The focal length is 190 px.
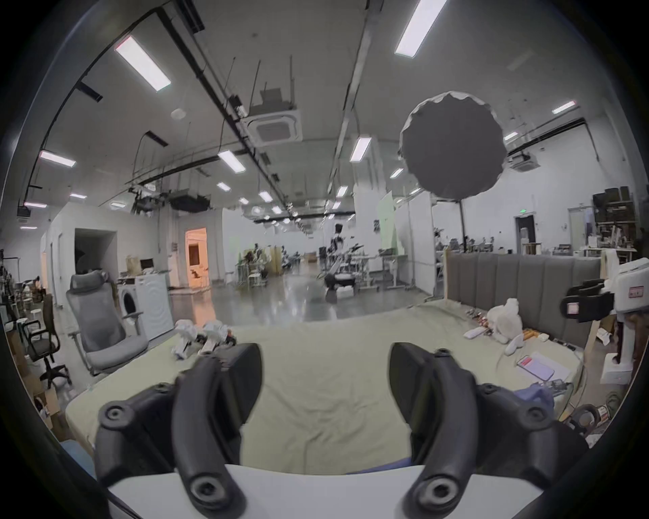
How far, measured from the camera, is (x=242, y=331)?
110.6 centimetres

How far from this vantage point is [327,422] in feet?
1.30

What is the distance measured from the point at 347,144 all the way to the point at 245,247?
19.271 feet

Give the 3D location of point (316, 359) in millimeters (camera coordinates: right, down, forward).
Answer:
(-39, 431, 763)

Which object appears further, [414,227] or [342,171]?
[342,171]

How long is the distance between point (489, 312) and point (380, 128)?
23.321 feet

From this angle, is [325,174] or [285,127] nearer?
[285,127]

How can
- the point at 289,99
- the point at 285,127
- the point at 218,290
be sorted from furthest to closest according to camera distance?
the point at 218,290 > the point at 289,99 > the point at 285,127

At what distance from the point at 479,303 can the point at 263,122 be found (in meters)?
3.86

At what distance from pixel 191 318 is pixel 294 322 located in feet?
6.92

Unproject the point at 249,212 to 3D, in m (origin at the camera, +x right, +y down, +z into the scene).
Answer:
(-3.362, -2.109, 7.965)

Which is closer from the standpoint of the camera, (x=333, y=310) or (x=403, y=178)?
(x=333, y=310)

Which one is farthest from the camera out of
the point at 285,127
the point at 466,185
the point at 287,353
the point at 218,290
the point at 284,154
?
the point at 284,154

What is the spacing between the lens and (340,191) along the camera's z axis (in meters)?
7.59

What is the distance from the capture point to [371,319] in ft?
3.81

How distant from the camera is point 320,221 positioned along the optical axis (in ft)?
27.28

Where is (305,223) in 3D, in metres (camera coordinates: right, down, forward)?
(-0.876, -1.611, 8.255)

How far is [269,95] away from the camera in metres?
3.77

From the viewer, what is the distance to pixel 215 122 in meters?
4.24

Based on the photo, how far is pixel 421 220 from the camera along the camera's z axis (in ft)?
10.10

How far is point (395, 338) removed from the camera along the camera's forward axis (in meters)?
0.86

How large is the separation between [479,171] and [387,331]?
1321 mm

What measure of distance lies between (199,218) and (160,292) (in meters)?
5.98
